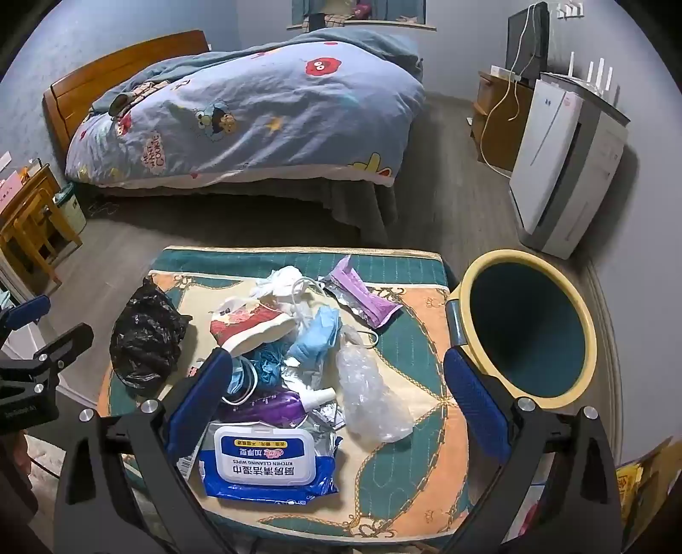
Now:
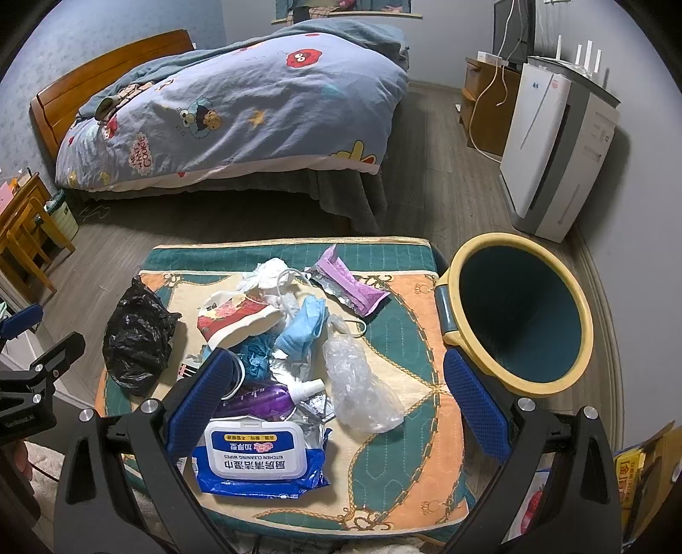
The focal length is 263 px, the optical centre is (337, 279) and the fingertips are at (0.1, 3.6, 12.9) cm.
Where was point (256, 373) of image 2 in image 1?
[268, 380]
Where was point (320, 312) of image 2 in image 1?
[334, 322]
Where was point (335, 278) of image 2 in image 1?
[349, 288]
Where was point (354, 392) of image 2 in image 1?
[367, 402]
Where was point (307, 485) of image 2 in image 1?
[315, 492]
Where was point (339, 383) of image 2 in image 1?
[351, 393]
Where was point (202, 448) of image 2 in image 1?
[210, 452]
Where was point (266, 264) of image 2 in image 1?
[280, 271]
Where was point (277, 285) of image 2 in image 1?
[291, 293]
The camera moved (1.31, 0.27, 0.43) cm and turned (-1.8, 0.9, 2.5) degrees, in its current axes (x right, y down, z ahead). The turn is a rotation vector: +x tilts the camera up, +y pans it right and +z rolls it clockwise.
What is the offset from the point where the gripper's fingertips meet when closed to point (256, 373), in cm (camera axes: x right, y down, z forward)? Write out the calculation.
Same point in image 1: (268, 380)
Lens distortion: too large to triangulate
Depth ≈ 26.2 cm
Right of the camera ≈ -8.7 cm
Down from the camera ≈ 10.2 cm
Offset = (right, down, depth) - fingertips = (-8.7, 10.2, 26.2) - (0.1, 3.6, 12.9) = (-8.8, 6.6, 13.3) cm
Between the fingers? no
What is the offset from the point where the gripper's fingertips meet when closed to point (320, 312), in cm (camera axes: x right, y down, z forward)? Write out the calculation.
Same point in image 1: (334, 322)
Lens distortion: small
With the camera's turn undone = (334, 322) rotated by (1.8, -0.9, -2.5) degrees = (332, 314)
Parallax in x = 332 - 320 = 12 px
Pixels from centre = 332 - 337 = -5 px
Depth = (focal length * move right - pixels from centre * move ahead) / parallax = (263 * 1.31 - (-5) * 0.43) / 12 = (344.53 - (-2.15)) / 12 = 346.68 / 12 = 28.9 cm
Right of the camera = (x - centre x) * depth / focal length = (320 - 337) * 28.9 / 263 = -1.9 cm
Down from the camera = (y - centre y) * depth / focal length = (312 - 279) * 28.9 / 263 = 3.6 cm
Offset = (right, down, depth) - fingertips = (-1.9, 3.6, 28.9) - (0.1, 3.6, 12.9) = (-2.0, 0.0, 16.0) cm
Between the fingers? no
